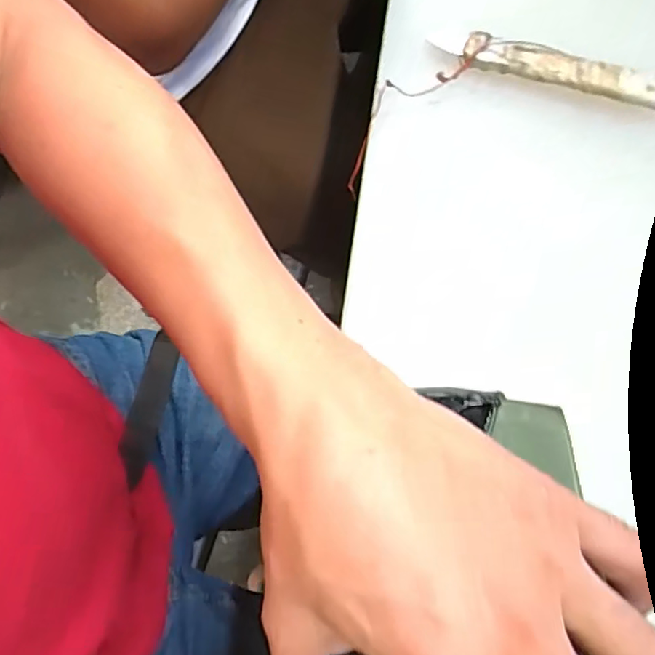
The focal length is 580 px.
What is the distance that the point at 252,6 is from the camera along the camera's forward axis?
1.822 feet

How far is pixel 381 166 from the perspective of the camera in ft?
1.49

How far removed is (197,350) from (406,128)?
0.876 feet

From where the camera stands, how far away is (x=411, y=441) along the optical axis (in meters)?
0.20

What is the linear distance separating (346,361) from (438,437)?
43 millimetres

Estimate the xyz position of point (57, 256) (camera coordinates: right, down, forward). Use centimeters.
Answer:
(-54.6, -14.2, 114.2)

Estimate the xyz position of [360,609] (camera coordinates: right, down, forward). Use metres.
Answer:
(0.010, 0.088, 0.180)

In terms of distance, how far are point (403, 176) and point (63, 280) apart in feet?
2.97

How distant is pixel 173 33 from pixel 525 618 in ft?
1.44

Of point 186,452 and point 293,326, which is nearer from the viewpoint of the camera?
point 293,326

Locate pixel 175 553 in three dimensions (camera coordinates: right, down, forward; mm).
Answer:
(-118, 175, 443)

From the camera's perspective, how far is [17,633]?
25.4 cm

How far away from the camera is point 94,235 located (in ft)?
0.85

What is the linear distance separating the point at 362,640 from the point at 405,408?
0.253 ft

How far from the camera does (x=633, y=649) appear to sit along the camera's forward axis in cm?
18.5

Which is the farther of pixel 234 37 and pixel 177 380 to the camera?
pixel 234 37

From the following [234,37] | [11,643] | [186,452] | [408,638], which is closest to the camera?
[408,638]

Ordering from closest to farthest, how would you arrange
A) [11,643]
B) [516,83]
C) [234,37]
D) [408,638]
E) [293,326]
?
[408,638], [293,326], [11,643], [516,83], [234,37]

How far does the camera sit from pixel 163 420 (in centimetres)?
46.3

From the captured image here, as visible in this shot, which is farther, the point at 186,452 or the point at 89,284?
the point at 89,284

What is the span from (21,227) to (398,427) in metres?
1.16

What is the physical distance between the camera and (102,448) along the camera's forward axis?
0.36 metres

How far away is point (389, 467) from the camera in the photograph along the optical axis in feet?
0.63
